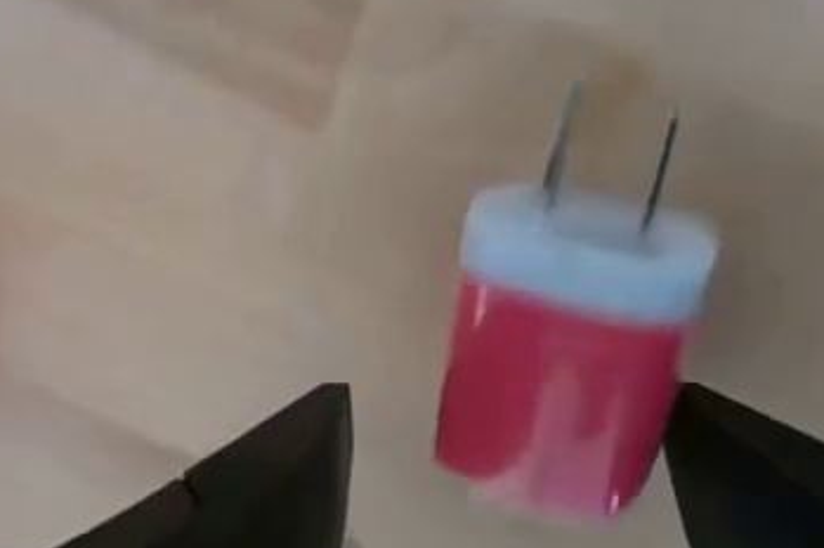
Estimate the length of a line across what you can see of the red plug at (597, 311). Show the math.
Actual size ≈ 2.8 cm
Opposite edges: (463, 271), (683, 337)
Size in the image = √((683 - 463)² + (337 - 271)²) = 230 px
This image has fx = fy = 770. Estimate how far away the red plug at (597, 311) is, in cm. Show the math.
Depth = focal length × actual size / size in the image = 770 × 2.8 / 230 = 9.4 cm
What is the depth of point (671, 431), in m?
0.103
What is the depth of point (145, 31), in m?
0.123
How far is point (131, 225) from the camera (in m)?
0.136
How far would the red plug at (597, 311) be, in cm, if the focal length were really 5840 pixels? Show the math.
Depth = focal length × actual size / size in the image = 5840 × 2.8 / 230 = 71.1 cm
